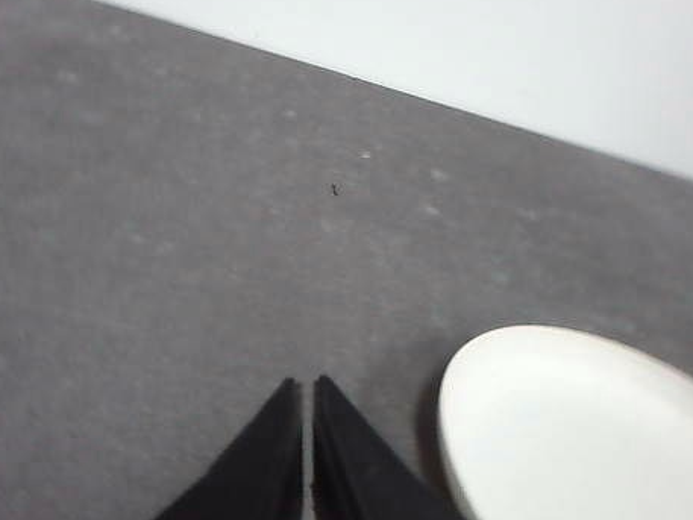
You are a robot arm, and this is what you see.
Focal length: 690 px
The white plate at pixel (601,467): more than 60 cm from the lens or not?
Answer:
no
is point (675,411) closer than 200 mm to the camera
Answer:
no
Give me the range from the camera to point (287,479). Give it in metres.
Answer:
0.096 m
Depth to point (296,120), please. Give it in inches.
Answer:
22.4 in
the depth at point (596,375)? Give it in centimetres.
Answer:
38.4 cm
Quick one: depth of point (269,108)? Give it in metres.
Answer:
0.570 m
